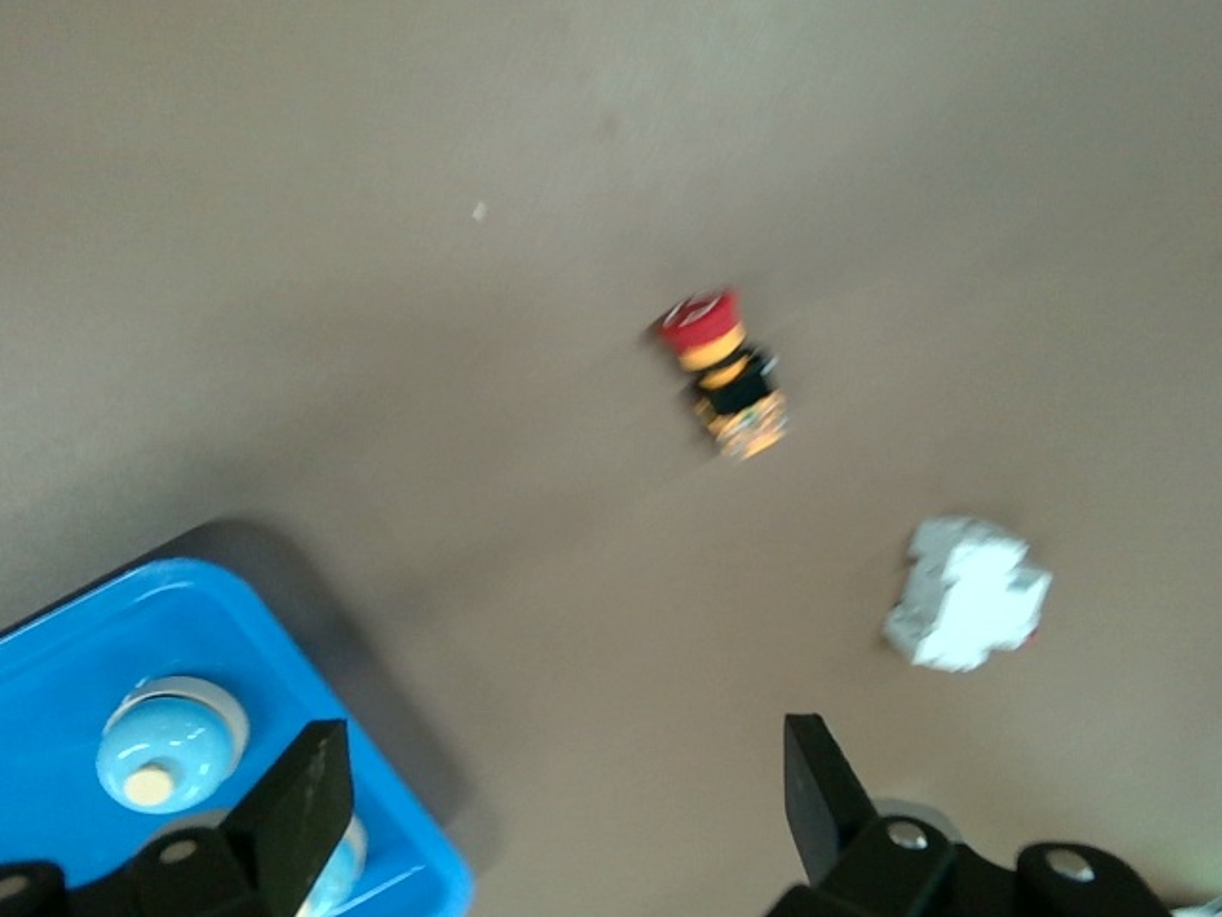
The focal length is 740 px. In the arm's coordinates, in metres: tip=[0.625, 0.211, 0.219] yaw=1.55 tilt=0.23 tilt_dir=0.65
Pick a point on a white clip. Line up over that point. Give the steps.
White clip: pixel (969, 595)
Where the gripper would land: (525, 454)
Error right in the picture ≈ 0.240 m
Error up in the picture ≈ -0.087 m
Picture right, in the arm's axes = (cos(yaw), sin(yaw)) = (cos(1.55), sin(1.55)) = (0.021, 1.000)
Picture up, in the arm's axes = (-sin(yaw), cos(yaw)) = (-1.000, 0.021)
Move = error right × picture right + error up × picture up = 0.240 × (0.021, 1.000) + (-0.087) × (-1.000, 0.021) = (0.092, 0.238) m
New position = tip + move = (0.625, 0.211) + (0.092, 0.238) = (0.717, 0.449) m
Distance to move = √(0.092² + 0.238²) = 0.255 m
Lined up before the move (within 0.02 m)? 0.255 ≥ 0.02, so no
